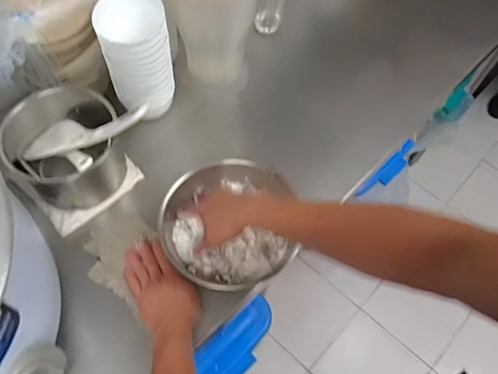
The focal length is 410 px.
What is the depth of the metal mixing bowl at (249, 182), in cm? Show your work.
Opposite edges: (162, 245), (299, 245)
Actual size ≈ 20.5 cm
Size in the image = 299 - 162 = 137 px
Depth = focal length · actual size / size in the image = 410 · 20.5 / 137 = 61.4 cm
